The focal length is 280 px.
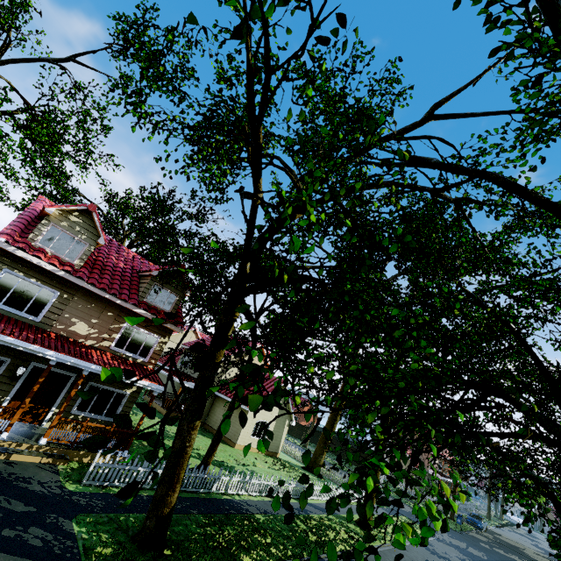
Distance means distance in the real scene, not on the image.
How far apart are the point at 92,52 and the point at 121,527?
35.0 m

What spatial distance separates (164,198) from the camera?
26766 millimetres

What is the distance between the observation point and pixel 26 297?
11.4 meters

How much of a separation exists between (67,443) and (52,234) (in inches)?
338

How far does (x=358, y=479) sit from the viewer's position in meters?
3.33

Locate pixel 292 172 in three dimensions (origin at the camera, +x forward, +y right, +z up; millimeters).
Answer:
(14266, 602, 5506)

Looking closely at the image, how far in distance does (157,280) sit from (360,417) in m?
13.9

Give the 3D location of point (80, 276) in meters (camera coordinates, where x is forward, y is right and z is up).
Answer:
(12.63, -9.02, 0.18)

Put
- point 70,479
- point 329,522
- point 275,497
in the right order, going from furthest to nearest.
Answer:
point 329,522 → point 70,479 → point 275,497

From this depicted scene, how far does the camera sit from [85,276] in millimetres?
12500

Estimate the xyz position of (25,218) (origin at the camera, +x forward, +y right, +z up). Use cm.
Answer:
(1224, -1111, 270)

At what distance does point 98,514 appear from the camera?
28.0ft

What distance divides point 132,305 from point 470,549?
1295 inches

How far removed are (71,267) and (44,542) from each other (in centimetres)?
938

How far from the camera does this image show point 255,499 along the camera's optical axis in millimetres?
14844

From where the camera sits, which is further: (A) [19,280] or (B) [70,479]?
(A) [19,280]

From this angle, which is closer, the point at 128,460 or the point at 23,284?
the point at 128,460

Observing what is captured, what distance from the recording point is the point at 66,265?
12.1 m

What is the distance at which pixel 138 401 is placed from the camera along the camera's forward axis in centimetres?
2581

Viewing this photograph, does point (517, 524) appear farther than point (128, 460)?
Yes

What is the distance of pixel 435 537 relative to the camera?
73.8 feet

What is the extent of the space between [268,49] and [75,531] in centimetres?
1182

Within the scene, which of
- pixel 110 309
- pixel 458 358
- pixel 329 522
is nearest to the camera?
pixel 458 358
